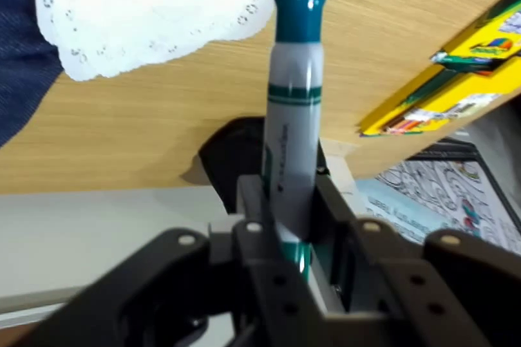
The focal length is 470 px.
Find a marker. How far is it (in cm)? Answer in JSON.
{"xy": [298, 130], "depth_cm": 14.6}
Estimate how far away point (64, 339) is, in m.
0.087
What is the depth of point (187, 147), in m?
0.801
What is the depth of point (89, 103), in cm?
59.6
